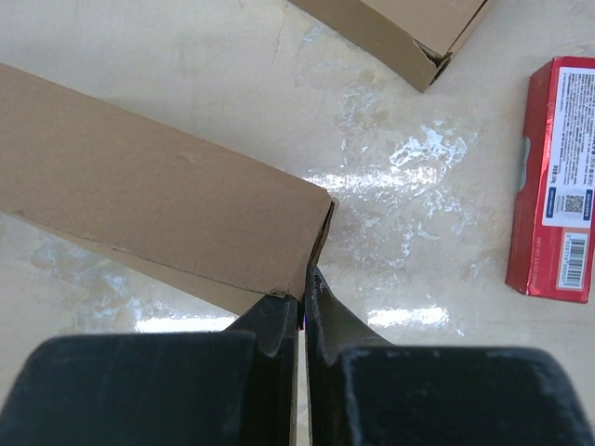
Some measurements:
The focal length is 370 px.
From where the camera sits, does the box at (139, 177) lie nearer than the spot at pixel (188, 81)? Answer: yes
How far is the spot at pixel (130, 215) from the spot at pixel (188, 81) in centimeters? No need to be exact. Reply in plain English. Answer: The spot at pixel (188, 81) lies at a distance from the spot at pixel (130, 215) of about 25 cm.
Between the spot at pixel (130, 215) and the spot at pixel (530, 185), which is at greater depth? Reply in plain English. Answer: Of the spot at pixel (130, 215) and the spot at pixel (530, 185), the camera is farther from the spot at pixel (530, 185).
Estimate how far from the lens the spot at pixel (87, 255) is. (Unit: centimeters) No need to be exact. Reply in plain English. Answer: In camera coordinates, the spot at pixel (87, 255) has a depth of 35 cm.
